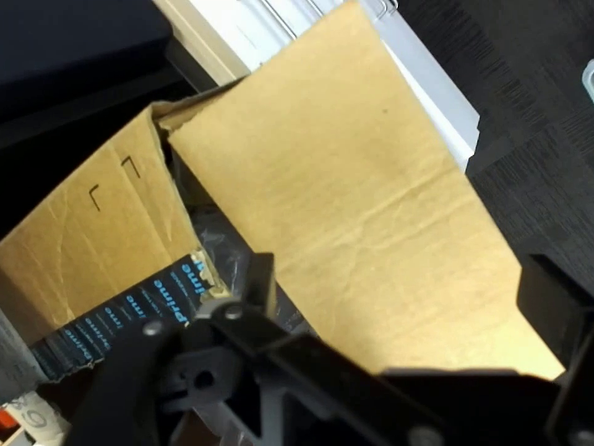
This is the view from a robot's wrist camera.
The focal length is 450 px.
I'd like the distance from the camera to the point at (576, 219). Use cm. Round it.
131 centimetres.
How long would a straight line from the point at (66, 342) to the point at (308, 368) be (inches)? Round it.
12 inches.
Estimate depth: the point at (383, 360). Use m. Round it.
0.27 metres.
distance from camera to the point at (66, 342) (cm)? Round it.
34 centimetres.
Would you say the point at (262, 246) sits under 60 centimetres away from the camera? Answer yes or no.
Yes.
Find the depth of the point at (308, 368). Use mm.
87 millimetres.
